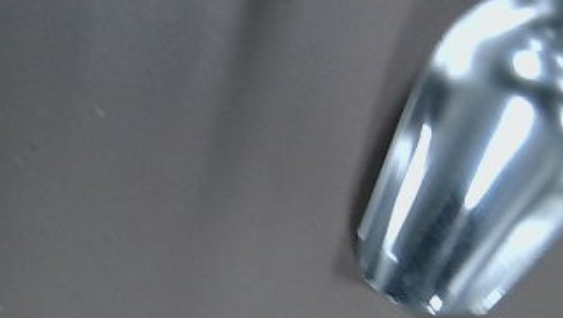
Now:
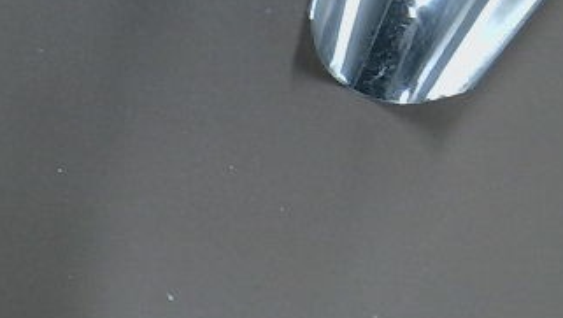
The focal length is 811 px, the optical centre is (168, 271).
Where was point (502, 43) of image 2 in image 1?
[516, 274]
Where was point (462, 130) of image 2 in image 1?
out of view
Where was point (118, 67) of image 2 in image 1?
[180, 257]
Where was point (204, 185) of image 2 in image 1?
out of view
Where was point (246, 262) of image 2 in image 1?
out of view
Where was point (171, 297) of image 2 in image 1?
out of view
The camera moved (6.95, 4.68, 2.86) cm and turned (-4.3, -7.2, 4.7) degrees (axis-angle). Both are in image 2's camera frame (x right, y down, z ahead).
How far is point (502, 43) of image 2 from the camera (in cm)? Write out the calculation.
Same point in image 1: (516, 274)
Lens distortion: small
With the camera's turn undone = (516, 274) rotated by (4.3, 7.2, -4.7) degrees = (642, 176)
Parallax in x = 642 - 502 = 140 px
Pixels from centre = 642 - 168 = 474 px
Depth = (focal length * move right - pixels from centre * move ahead) / parallax = (811 * 6.95 - 474 * 2.86) / 140 = (5636.45 - 1355.64) / 140 = 4280.81 / 140 = 30.6 cm
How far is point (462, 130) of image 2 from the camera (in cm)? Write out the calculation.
Same point in image 1: out of view, so can't triangulate
Depth ~ 33.1 cm
